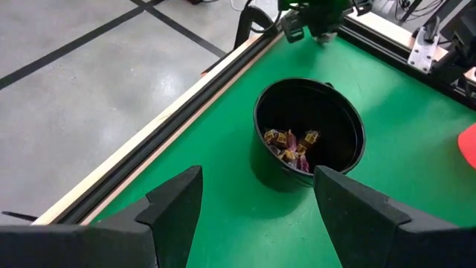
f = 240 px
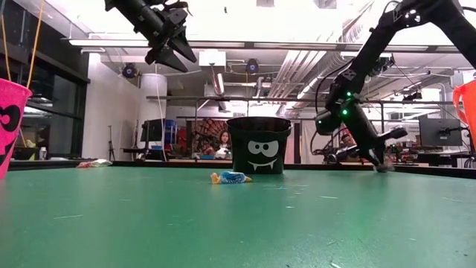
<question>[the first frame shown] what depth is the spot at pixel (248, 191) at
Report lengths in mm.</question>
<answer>364mm</answer>
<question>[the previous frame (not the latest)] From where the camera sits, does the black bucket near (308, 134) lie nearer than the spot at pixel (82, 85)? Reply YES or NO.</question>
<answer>YES</answer>
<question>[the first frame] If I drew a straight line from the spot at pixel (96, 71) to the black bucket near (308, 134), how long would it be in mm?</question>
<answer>1522mm</answer>
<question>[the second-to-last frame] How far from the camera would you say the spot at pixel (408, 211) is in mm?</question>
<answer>65mm</answer>
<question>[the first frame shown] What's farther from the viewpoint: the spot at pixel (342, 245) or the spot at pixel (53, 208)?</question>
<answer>The spot at pixel (53, 208)</answer>
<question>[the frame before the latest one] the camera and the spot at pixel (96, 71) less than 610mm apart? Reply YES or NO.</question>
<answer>NO</answer>
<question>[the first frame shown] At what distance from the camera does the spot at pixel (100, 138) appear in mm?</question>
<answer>1259mm</answer>
